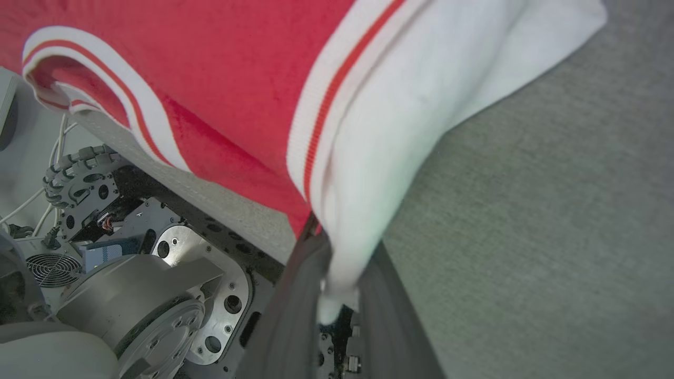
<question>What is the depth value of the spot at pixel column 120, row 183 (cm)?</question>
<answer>approximately 40.6 centimeters</answer>
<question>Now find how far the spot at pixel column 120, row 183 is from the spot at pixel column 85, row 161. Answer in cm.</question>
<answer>approximately 6.5 centimeters</answer>
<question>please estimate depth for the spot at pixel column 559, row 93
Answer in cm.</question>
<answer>approximately 8.8 centimeters</answer>
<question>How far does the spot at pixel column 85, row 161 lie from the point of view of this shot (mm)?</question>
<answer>approximately 398 millimeters</answer>
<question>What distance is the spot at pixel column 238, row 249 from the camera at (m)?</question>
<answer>approximately 0.393 meters</answer>
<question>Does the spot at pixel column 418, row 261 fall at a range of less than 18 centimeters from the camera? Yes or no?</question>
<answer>yes</answer>
